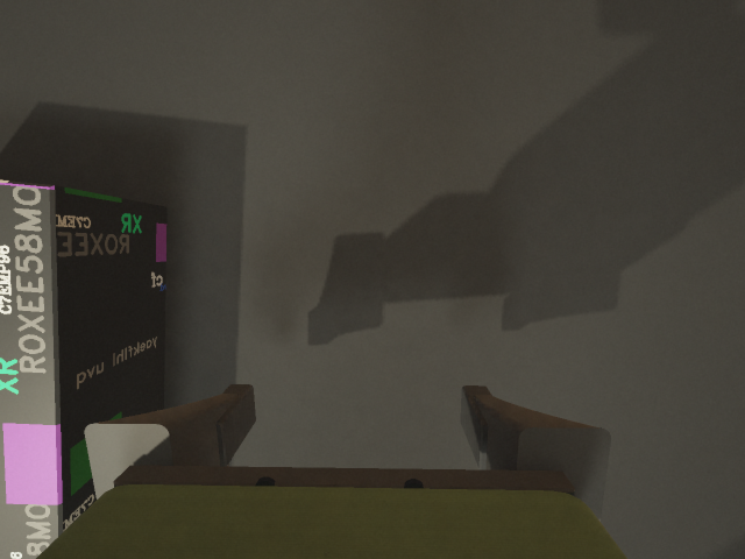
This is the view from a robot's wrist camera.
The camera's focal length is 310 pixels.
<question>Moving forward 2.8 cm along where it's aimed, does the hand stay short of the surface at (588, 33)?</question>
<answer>Yes.</answer>
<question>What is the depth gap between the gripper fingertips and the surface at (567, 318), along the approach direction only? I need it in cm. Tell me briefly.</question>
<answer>Approx. 5.2 cm.</answer>
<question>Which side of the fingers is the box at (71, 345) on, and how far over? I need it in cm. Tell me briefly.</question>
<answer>Looks like 9.1 cm to the left.</answer>
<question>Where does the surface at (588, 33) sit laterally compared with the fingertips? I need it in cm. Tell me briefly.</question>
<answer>Estimate: 10.9 cm to the right.</answer>
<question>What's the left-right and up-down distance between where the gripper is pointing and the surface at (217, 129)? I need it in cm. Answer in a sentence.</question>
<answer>That's 6.7 cm to the left and 11.3 cm up.</answer>
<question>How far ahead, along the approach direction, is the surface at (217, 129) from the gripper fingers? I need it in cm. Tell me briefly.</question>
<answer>Looks like 4.0 cm.</answer>
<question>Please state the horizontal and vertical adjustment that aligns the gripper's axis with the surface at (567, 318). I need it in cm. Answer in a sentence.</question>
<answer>Go 10.9 cm to the right and 2.0 cm up.</answer>
